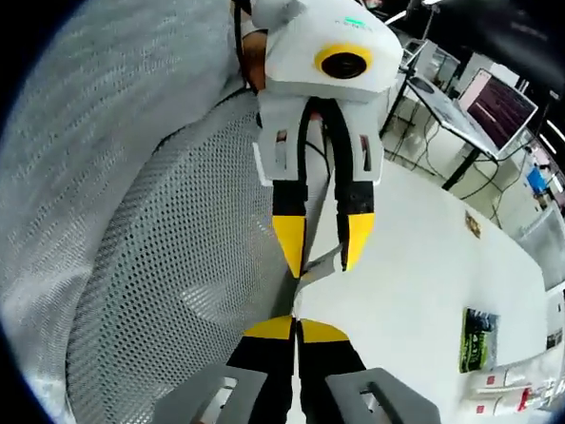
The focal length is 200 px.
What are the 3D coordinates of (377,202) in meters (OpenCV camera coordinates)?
(0.152, -0.016, 0.299)

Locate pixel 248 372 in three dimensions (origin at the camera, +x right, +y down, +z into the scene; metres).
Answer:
(-0.013, 0.053, 0.051)

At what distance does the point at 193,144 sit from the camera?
129 mm

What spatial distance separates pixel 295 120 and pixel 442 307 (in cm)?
31.5

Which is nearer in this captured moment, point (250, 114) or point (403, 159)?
point (250, 114)

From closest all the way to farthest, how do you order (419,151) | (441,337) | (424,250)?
1. (441,337)
2. (424,250)
3. (419,151)

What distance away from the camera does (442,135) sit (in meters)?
1.22

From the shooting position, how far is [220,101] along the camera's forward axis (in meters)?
0.14

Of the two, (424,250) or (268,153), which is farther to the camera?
(424,250)

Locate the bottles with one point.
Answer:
(503, 403)

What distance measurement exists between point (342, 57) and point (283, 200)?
89 millimetres

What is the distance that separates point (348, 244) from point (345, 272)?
11.1 centimetres

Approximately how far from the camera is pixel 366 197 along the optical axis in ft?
0.42

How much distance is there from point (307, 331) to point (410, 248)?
24.8cm

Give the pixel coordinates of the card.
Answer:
(320,265)

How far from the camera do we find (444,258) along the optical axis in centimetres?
25.2

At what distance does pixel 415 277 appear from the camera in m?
0.23

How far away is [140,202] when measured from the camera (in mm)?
96

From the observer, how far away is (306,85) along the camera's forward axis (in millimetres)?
97
